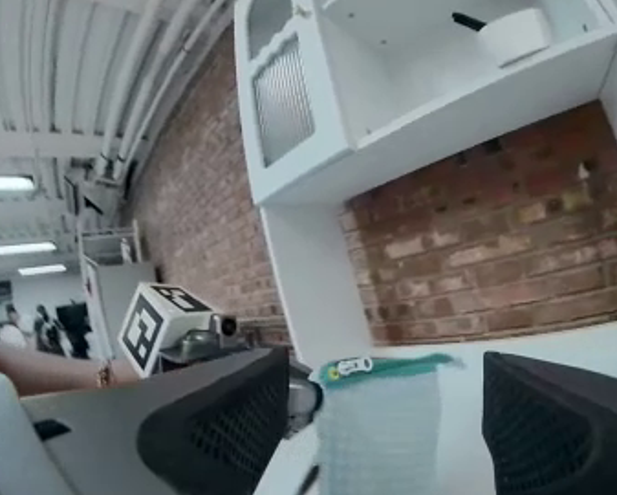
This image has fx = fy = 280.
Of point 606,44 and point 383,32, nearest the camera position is point 606,44.
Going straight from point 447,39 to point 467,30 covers 5 cm.
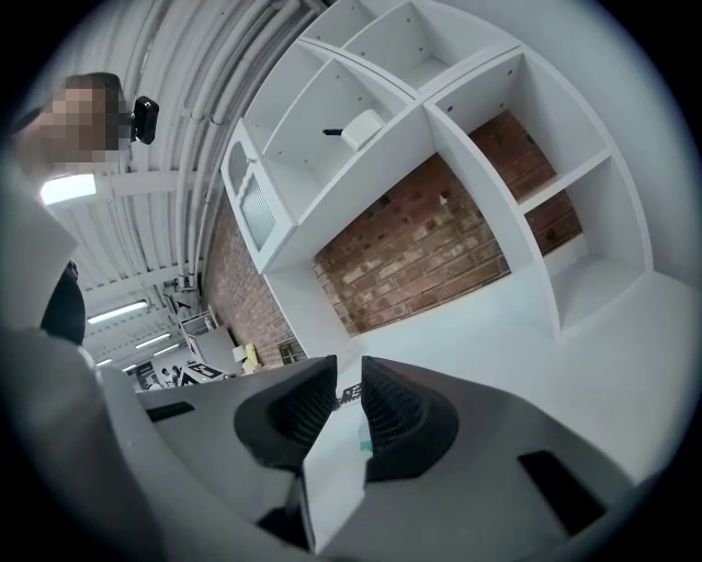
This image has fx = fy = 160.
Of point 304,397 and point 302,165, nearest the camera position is point 304,397.
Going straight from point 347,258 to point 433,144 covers 55 cm.
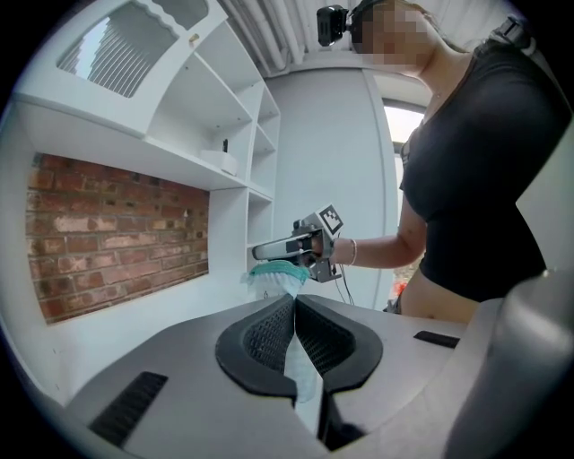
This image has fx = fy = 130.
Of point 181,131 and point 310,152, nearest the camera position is point 181,131.
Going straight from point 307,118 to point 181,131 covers 91 cm.
